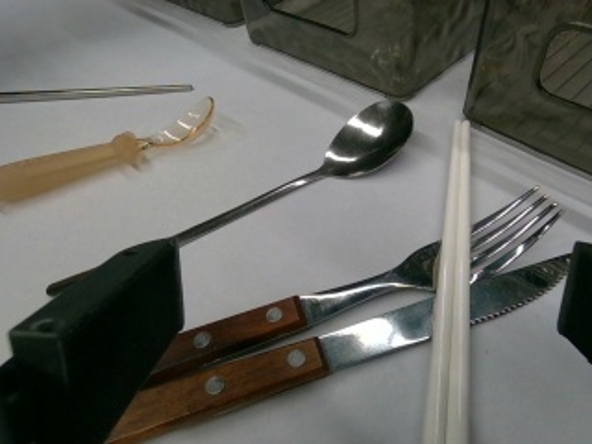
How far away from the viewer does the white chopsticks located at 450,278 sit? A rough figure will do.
6in.
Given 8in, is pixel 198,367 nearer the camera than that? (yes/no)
Yes.
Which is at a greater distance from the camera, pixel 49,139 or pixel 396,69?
Pixel 49,139.
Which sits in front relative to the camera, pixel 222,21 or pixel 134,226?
Pixel 134,226.
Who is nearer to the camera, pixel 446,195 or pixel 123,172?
Pixel 446,195.
